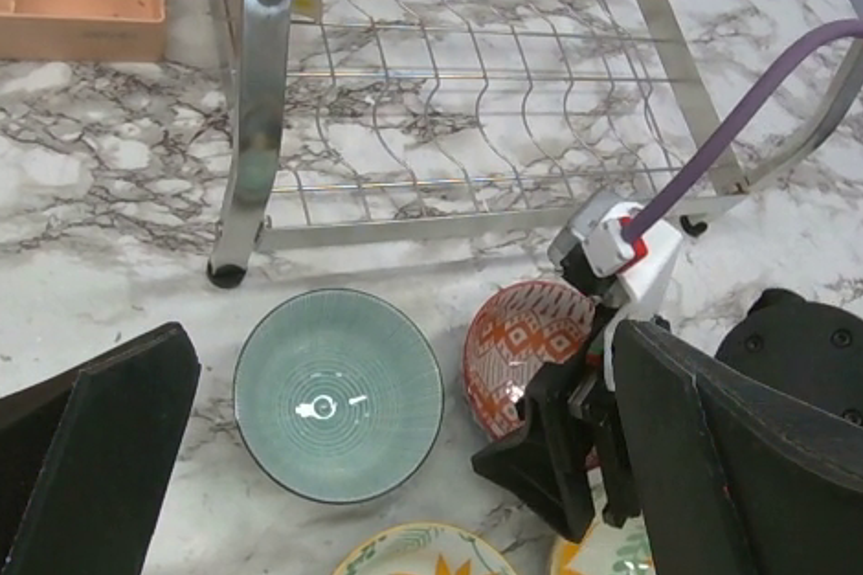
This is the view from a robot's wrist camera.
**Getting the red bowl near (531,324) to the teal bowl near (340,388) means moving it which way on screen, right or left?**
left

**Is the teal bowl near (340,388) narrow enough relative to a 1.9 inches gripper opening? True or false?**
false

